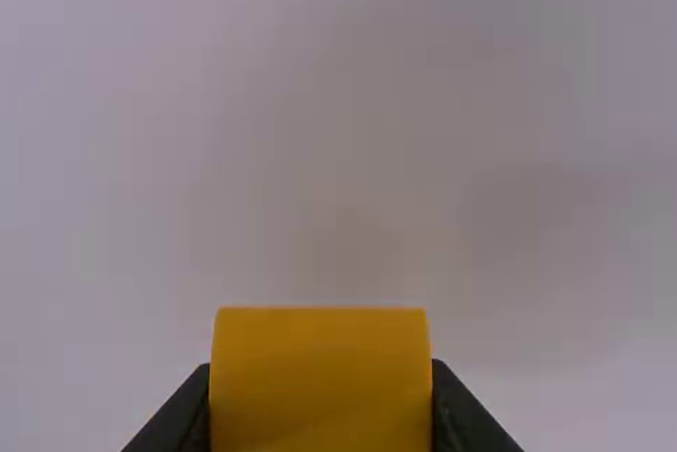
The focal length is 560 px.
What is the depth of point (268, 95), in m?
0.12
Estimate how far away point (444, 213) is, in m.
0.13
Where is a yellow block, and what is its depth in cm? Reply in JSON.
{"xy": [320, 391], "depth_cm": 7.9}
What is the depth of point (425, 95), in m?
0.12
